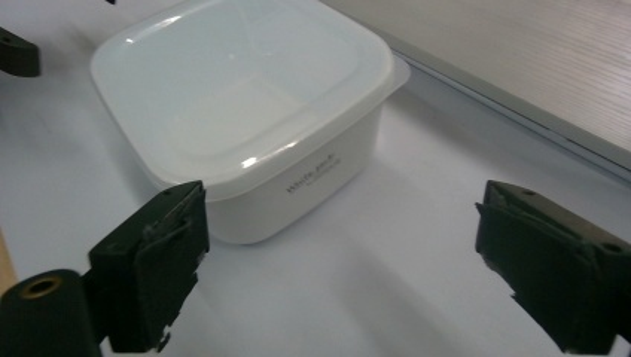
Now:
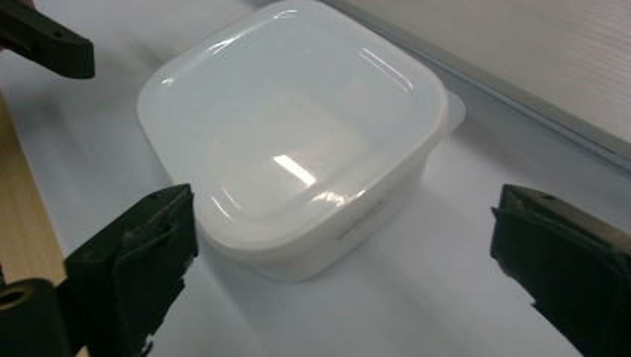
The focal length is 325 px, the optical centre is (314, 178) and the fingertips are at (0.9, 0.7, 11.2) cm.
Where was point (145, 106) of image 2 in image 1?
[101, 65]
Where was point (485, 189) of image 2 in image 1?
[439, 164]
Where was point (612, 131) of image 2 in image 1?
[545, 108]
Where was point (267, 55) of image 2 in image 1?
[221, 25]
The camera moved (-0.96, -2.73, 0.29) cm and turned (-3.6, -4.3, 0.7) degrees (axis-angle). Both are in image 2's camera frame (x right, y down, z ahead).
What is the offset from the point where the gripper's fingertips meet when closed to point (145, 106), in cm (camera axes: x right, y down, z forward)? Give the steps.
Match in image 1: (101, 65)
Lens distortion: small
Corrected for the turn = (101, 65) rotated by (3.6, 4.3, -0.7) degrees = (128, 50)
Shift in y = 50 - 106 = -56 px
Pixels from centre = 50 - 178 = -128 px
Depth = (focal length × move down - pixels from centre × move ahead) / shift = (325 × (-2.73) - (-128) × 0.29) / (-56) = (-887.25 - (-37.12)) / (-56) = -850.13 / (-56) = 15.2 cm
Right of the camera = (x - centre x) × depth / focal length = (145 - 314) × 15.2 / 325 = -7.9 cm
Down from the camera = (y - centre y) × depth / focal length = (106 - 178) × 15.2 / 325 = -3.4 cm
Offset = (right, down, depth) - fingertips = (-7.9, -3.4, 15.2) - (0.9, 0.7, 11.2) = (-8.8, -4.1, 4.0) cm
Between the fingers? no
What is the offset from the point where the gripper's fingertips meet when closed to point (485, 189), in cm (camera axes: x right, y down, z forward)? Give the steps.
Match in image 1: (439, 164)
Lens distortion: small
Corrected for the turn = (439, 164) rotated by (3.6, 4.3, -0.7) degrees = (468, 141)
Shift in y = 141 - 189 = -48 px
Pixels from centre = 141 - 178 = -37 px
Depth = (focal length × move down - pixels from centre × move ahead) / shift = (325 × (-2.73) - (-37) × 0.29) / (-48) = (-887.25 - (-10.73)) / (-48) = -876.52 / (-48) = 18.3 cm
Right of the camera = (x - centre x) × depth / focal length = (485 - 314) × 18.3 / 325 = 9.6 cm
Down from the camera = (y - centre y) × depth / focal length = (189 - 178) × 18.3 / 325 = 0.6 cm
Offset = (right, down, depth) - fingertips = (9.6, 0.6, 18.3) - (0.9, 0.7, 11.2) = (8.7, -0.1, 7.1) cm
Between the fingers? no
